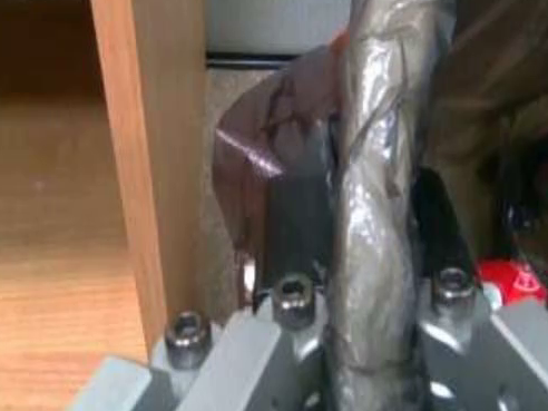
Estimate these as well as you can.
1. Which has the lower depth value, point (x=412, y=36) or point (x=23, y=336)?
point (x=412, y=36)
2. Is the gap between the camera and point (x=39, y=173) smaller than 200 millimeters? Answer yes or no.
no
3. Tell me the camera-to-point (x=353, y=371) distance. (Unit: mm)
approx. 99 millimeters
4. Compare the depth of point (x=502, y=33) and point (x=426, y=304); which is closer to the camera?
point (x=426, y=304)
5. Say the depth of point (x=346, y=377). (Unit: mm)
approx. 99 millimeters
